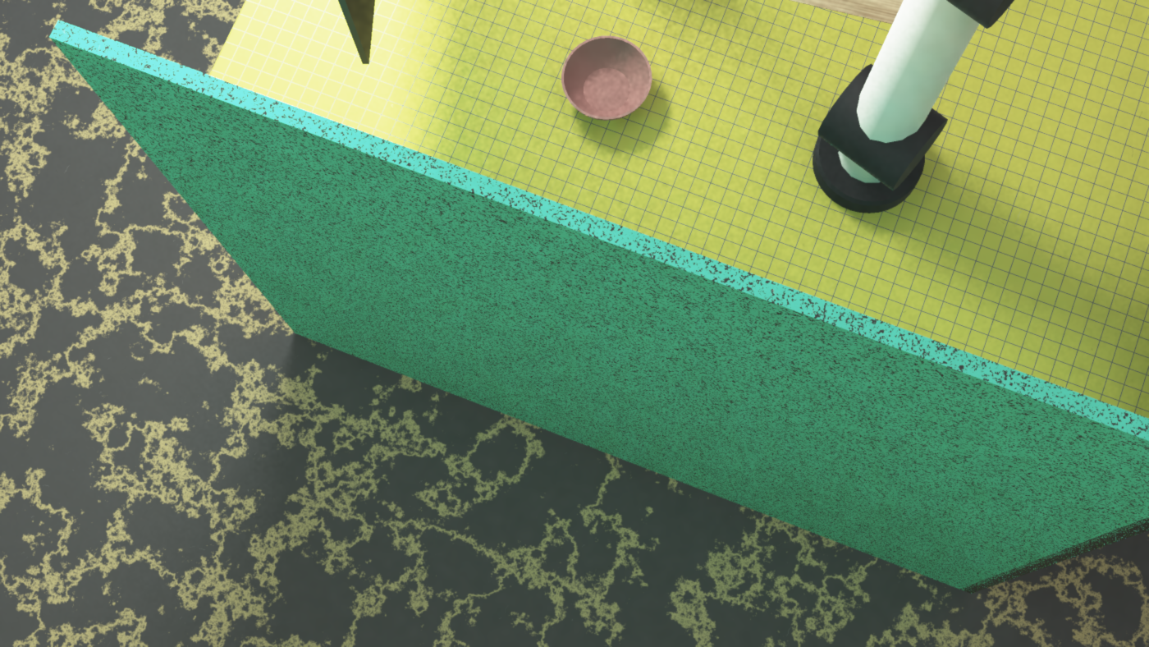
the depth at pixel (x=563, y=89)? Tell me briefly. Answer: It's roughly 5.9 feet from the lens.
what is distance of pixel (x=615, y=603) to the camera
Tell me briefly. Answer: The depth is 8.2 feet.
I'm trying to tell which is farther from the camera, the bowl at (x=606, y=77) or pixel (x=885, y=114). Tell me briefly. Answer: The bowl at (x=606, y=77).
